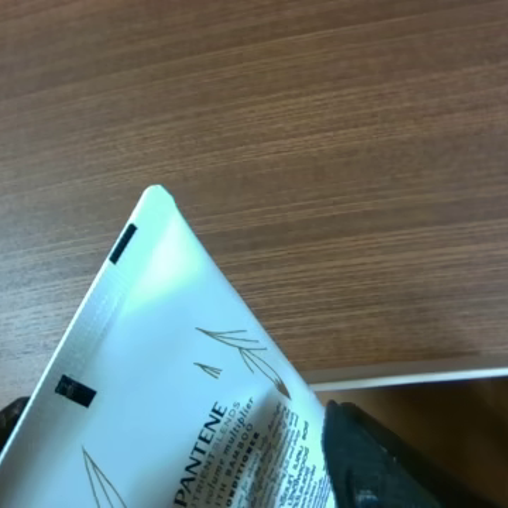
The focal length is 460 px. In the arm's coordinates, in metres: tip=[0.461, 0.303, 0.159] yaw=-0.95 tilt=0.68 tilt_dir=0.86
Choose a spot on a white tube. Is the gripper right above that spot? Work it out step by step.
White tube: pixel (171, 422)
Spot straight below the gripper: (191, 420)
Error right in the image: about -0.004 m
Error up in the image: about -0.001 m
Image right, in the arm's axes = (cos(yaw), sin(yaw)) = (cos(-0.95), sin(-0.95)) = (0.582, -0.813)
Image up, in the arm's axes = (-sin(yaw), cos(yaw)) = (0.813, 0.582)
Move = error right * image right + error up * image up = -0.004 * (0.582, -0.813) + (-0.001) * (0.813, 0.582) = (-0.003, 0.003) m
Goal = tip + move = (0.461, 0.303) + (-0.003, 0.003) = (0.458, 0.306) m
Distance to move = sqrt((-0.003)^2 + 0.003^2) = 0.004 m
Lined up (within 0.02 m)? 0.004 < 0.02, so yes
